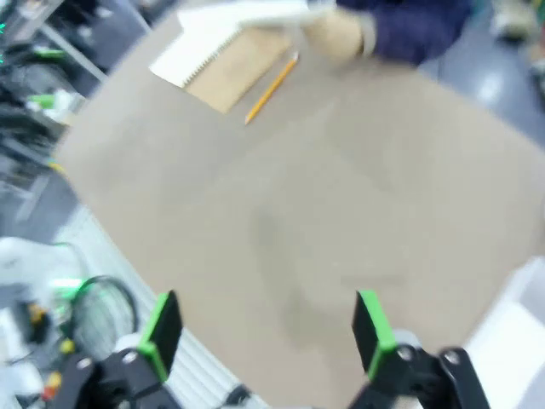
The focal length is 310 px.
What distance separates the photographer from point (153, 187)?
1.816 feet

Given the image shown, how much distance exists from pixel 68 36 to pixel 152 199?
3.29 metres

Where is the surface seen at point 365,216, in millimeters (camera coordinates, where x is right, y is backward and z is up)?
(135, -434, -6)

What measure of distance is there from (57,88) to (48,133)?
0.44m

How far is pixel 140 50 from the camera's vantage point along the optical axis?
27.55 inches

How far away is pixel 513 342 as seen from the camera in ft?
1.04

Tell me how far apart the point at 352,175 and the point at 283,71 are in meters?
0.25

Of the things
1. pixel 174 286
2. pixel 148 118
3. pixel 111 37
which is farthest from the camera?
pixel 111 37

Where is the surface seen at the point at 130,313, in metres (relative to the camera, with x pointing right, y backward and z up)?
(-0.338, -0.656, -0.243)

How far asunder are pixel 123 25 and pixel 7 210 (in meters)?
2.08

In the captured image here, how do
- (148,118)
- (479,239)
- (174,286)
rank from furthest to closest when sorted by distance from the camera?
(148,118) > (174,286) > (479,239)

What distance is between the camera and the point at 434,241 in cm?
39.6

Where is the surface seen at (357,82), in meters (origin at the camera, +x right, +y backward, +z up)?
(0.148, -0.498, 0.228)

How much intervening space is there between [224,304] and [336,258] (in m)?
0.18

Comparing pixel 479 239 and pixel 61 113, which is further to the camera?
pixel 61 113

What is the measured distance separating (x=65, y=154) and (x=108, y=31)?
263.9 centimetres

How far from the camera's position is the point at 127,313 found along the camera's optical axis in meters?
0.66

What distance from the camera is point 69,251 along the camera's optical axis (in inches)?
28.88

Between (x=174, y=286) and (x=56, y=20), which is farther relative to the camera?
(x=56, y=20)

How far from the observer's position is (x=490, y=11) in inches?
53.39

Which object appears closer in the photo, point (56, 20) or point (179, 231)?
point (179, 231)

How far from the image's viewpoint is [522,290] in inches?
13.14

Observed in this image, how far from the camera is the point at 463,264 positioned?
0.38m
